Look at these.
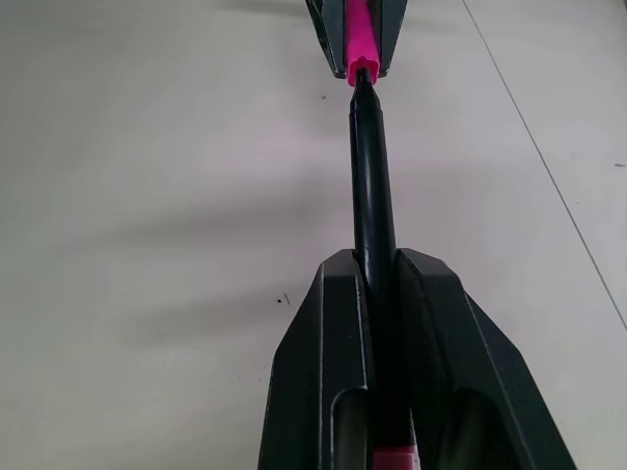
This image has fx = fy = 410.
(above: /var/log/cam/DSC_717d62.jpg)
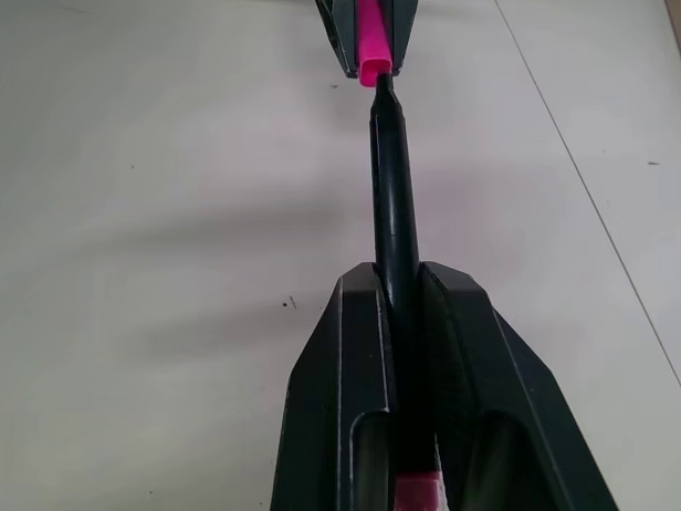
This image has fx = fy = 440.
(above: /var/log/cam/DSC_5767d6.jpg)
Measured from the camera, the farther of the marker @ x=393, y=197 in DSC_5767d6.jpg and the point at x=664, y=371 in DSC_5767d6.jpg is the point at x=664, y=371 in DSC_5767d6.jpg.
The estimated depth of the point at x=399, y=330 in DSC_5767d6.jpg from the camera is three inches.
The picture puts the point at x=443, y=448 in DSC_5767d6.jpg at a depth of three inches.
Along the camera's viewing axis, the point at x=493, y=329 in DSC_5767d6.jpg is three inches out.
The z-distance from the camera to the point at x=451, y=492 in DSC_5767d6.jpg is three inches.
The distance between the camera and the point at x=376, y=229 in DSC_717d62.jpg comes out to four inches.
